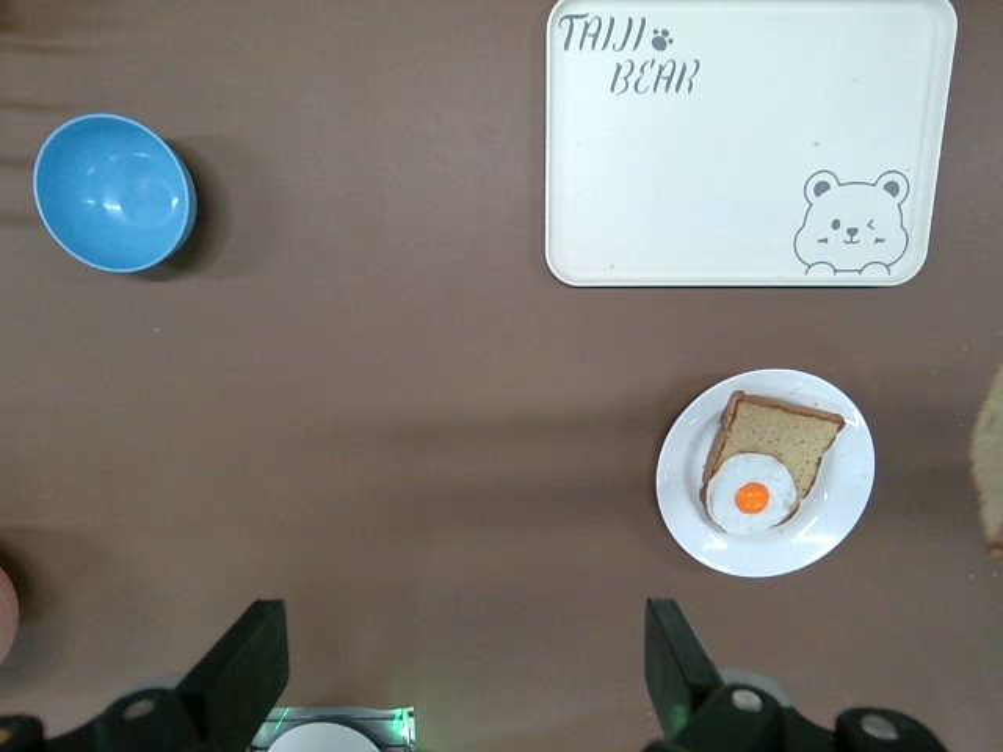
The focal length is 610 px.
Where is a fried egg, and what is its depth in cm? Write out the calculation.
Position in the image: (749, 492)
Endpoints: (707, 493), (795, 493)
Size in the image = 795 - 707 = 88 px
Real size ~ 9.0 cm
Distance = focal length * real size / size in the image = 610 * 9.0 / 88 = 62.4 cm
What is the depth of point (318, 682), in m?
0.688
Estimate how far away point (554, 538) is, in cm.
65.4
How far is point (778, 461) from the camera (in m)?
0.606
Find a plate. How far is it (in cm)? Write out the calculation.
Position in the image: (795, 544)
Endpoints: (657, 473), (873, 473)
Size in the image = 873 - 657 = 216 px
Real size ~ 21.8 cm
Distance = focal length * real size / size in the image = 610 * 21.8 / 216 = 61.6 cm
